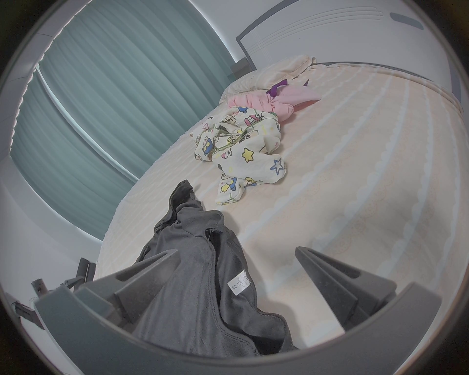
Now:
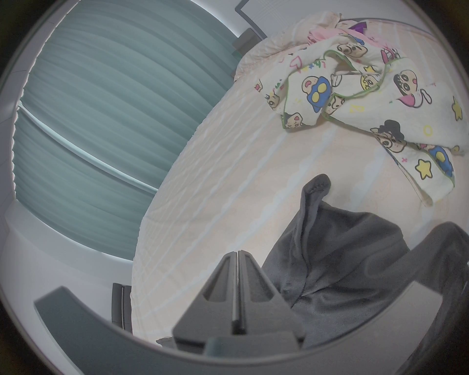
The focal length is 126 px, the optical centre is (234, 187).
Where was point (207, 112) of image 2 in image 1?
[194, 123]
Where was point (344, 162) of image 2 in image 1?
[206, 181]
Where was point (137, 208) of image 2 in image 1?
[118, 192]
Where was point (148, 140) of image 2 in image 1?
[139, 135]
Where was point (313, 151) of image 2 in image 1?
[202, 174]
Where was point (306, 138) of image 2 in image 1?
[205, 166]
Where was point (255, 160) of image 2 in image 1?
[186, 173]
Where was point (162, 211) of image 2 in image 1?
[137, 196]
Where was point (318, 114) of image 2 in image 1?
[206, 156]
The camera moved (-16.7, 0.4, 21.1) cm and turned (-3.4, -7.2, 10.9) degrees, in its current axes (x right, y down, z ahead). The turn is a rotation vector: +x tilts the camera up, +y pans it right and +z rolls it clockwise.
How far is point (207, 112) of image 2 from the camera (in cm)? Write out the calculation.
Match in image 1: (194, 123)
Lens distortion: too large to triangulate
Depth ≈ 112.4 cm
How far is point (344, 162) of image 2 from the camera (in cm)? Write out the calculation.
Match in image 1: (206, 181)
Lens distortion: too large to triangulate
Depth ≈ 12.0 cm
